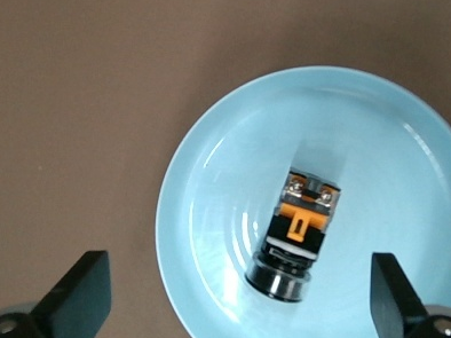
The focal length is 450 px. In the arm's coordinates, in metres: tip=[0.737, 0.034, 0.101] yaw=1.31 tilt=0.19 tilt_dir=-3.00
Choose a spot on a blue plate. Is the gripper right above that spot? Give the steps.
Blue plate: at (346, 126)
Going straight down, the gripper lands at: (260, 237)
Gap right in the picture ≈ 0.049 m
Gap up in the picture ≈ 0.060 m
Picture right, in the arm's axes = (cos(yaw), sin(yaw)) = (cos(1.31), sin(1.31)) = (0.258, 0.966)
Picture up, in the arm's axes = (-sin(yaw), cos(yaw)) = (-0.966, 0.258)
Move = gap right × picture right + gap up × picture up = 0.049 × (0.258, 0.966) + 0.060 × (-0.966, 0.258) = (-0.045, 0.063) m
New position = tip + move = (0.737, 0.034) + (-0.045, 0.063) = (0.692, 0.097) m
Distance to move = √((-0.045)² + 0.063²) = 0.077 m
Lined up (within 0.02 m)? 0.077 ≥ 0.02, so no
